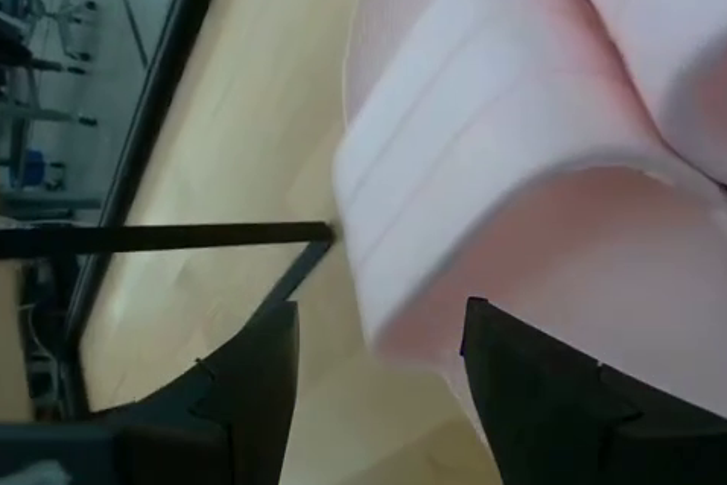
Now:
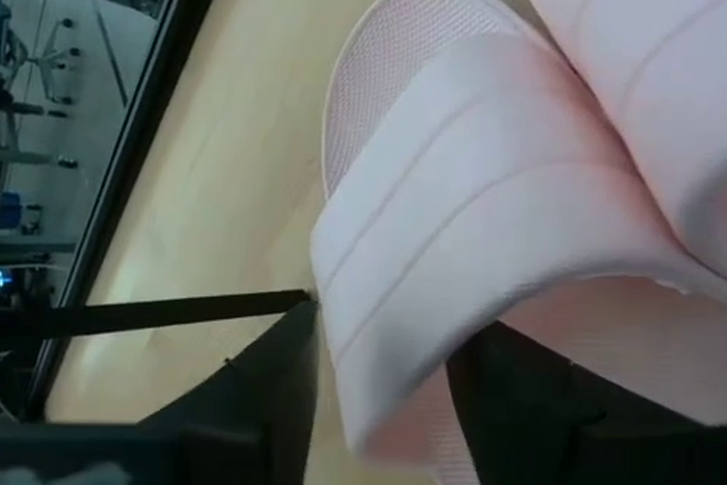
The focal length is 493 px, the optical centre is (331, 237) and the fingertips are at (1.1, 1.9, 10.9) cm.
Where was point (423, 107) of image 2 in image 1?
[436, 29]
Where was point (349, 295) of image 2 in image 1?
[373, 205]
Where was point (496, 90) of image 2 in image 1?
[506, 12]
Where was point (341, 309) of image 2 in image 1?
[366, 218]
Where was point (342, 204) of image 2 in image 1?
[364, 128]
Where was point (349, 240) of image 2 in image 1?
[371, 157]
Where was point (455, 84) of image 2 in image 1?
[466, 5]
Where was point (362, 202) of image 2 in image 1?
[378, 123]
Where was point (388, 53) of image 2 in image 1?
out of view
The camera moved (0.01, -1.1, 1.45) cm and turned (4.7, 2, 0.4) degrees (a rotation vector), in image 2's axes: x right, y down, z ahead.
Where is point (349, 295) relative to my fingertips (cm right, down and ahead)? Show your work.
In image 1: (373, 205)
Lens distortion: small
Without the rotation = (373, 205) rotated by (-4.7, -2, -0.4) degrees = (356, 245)
Shift in y = 245 − 295 = -50 px
Pixels from centre = 245 − 237 = 8 px
Depth = (focal length × move down − pixels from centre × move ahead) / shift = (493 × (-1.1) − 8 × 1.45) / (-50) = (-542.3 − 11.6) / (-50) = -553.9 / (-50) = 11.1 cm
Right of the camera = (x − centre x) × depth / focal length = (349 − 331) × 11.1 / 493 = 0.4 cm
Down from the camera = (y − centre y) × depth / focal length = (295 − 237) × 11.1 / 493 = 1.3 cm
From the fingertips = (right, down, depth) − fingertips = (0.4, 1.3, 11.1) − (1.1, 1.9, 10.9) = (-0.7, -0.6, 0.2) cm
Would the fingertips close on that exact spot? yes
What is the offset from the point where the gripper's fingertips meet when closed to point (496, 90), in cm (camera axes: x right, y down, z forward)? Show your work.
In image 1: (506, 12)
Lens distortion: small
Without the rotation = (506, 12) rotated by (-4.7, -2, -0.4) degrees = (480, 60)
Shift in y = 60 − 90 = -30 px
Pixels from centre = 60 − 237 = -177 px
Depth = (focal length × move down − pixels from centre × move ahead) / shift = (493 × (-1.1) − (-177) × 1.45) / (-30) = (-542.3 − (-256.65)) / (-30) = -285.65 / (-30) = 9.5 cm
Right of the camera = (x − centre x) × depth / focal length = (496 − 331) × 9.5 / 493 = 3.2 cm
Down from the camera = (y − centre y) × depth / focal length = (90 − 237) × 9.5 / 493 = -2.8 cm
From the fingertips = (right, down, depth) − fingertips = (3.2, -2.8, 9.5) − (1.1, 1.9, 10.9) = (2.1, -4.7, -1.4) cm
Would the fingertips close on that exact spot? no
